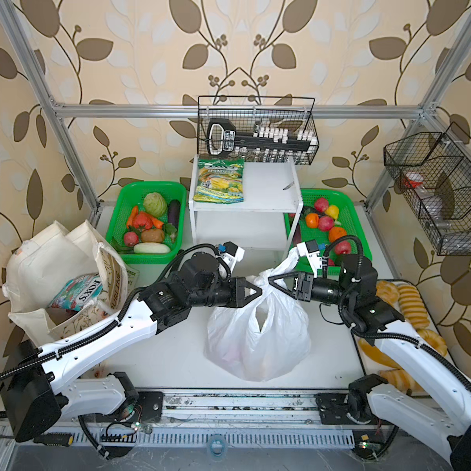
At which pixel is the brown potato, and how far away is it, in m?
(148, 235), 1.045 m
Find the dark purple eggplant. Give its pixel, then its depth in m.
(174, 216), 1.123 m
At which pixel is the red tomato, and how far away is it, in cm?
(143, 219), 108.5 cm
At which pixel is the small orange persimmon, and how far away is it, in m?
(312, 219), 1.104 m
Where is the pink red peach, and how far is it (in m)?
(326, 223), 1.088 m
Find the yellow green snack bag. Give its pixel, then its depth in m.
(219, 181), 0.784 m
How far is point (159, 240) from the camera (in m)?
1.060
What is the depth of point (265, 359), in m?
0.773
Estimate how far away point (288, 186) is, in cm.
80.8
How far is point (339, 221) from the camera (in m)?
1.122
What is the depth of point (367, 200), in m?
1.241
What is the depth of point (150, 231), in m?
1.069
